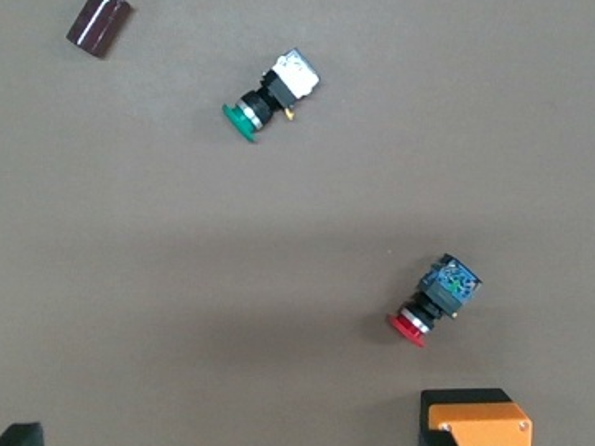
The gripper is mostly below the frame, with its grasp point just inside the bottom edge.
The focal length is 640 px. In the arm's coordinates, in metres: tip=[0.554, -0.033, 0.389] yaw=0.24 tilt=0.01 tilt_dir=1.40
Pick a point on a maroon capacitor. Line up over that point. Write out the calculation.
Maroon capacitor: pixel (97, 25)
Spot straight below the gripper: (260, 231)
Error right in the image ≈ -0.126 m
Error up in the image ≈ 0.172 m
Image right, in the arm's axes = (cos(yaw), sin(yaw)) = (cos(0.24), sin(0.24)) = (0.971, 0.238)
Image up, in the arm's axes = (-sin(yaw), cos(yaw)) = (-0.238, 0.971)
Move = error right · image right + error up · image up = -0.126 · (0.971, 0.238) + 0.172 · (-0.238, 0.971) = (-0.163, 0.137) m
Goal = tip + move = (0.554, -0.033) + (-0.163, 0.137) = (0.391, 0.104) m
Distance to move = √((-0.163)² + 0.137²) = 0.213 m
Lined up to begin with (within 0.02 m)? 0.213 ≥ 0.02, so no
